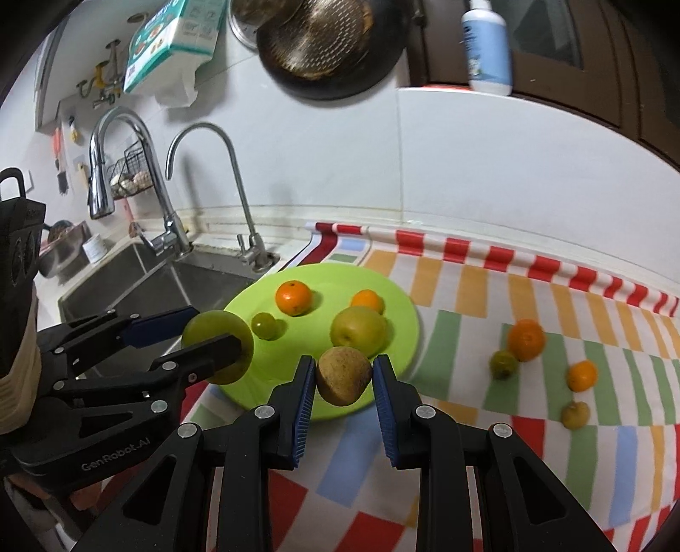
Operator: Estimate how far from the lens the point at (359, 194) is. Tell me briefly.
Robot: 39.1 cm or so.
Operator: Tell me if the point at (455, 180) is farther away than the point at (247, 111). Write 1 for yes and 0 for no.
Robot: 0
Operator: am i right that the point at (161, 389) is further from camera than the point at (136, 254)
Write 1 for yes and 0 for no.
Robot: 0
Operator: I want to know how far the point at (394, 393) is from the camera. Answer in a sentence.
Robot: It's 8.6 cm away.
Operator: Camera-to-point at (345, 475) range? Tell me briefly.
Robot: Around 15.9 cm.
Operator: Let me check the distance from the point at (161, 389) to the point at (345, 475). Answer in a sentence.
Robot: The distance is about 14.2 cm.
